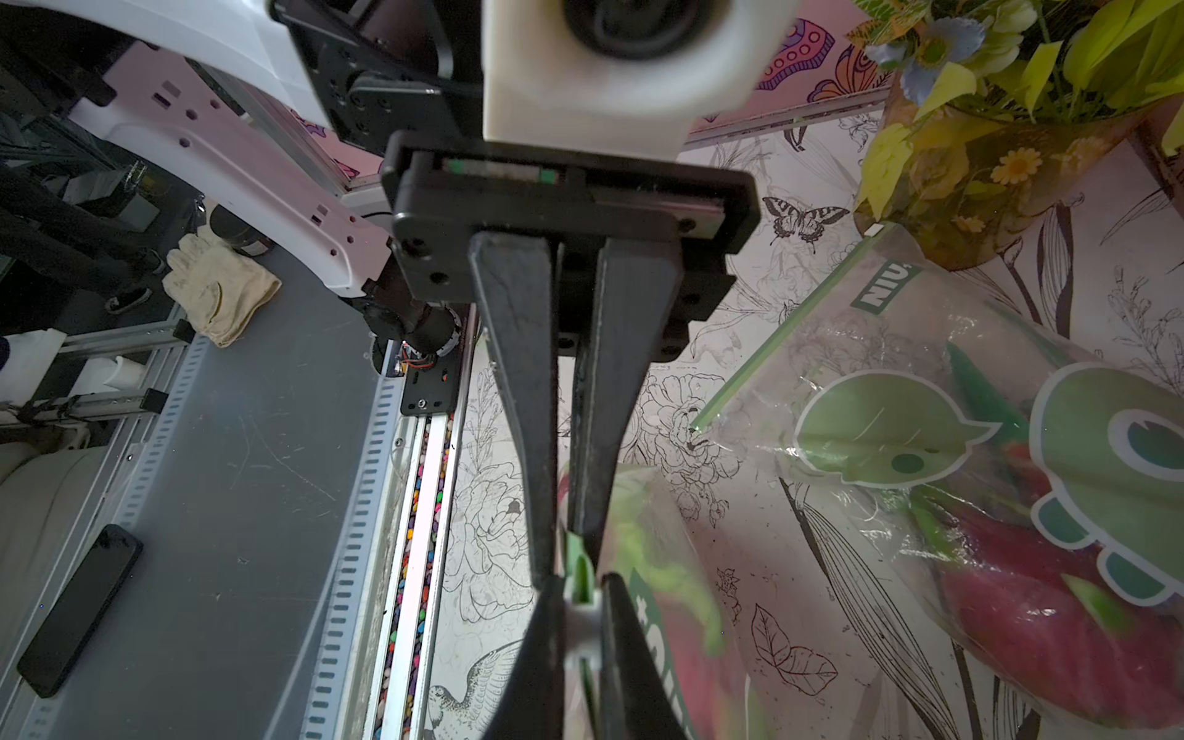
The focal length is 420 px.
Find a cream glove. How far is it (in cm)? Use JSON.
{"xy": [219, 286], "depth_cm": 67.0}
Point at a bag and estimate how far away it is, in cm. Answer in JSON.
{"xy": [996, 453], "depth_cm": 26.9}
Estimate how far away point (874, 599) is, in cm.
32.9
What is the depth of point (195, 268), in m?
0.69
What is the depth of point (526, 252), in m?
0.10
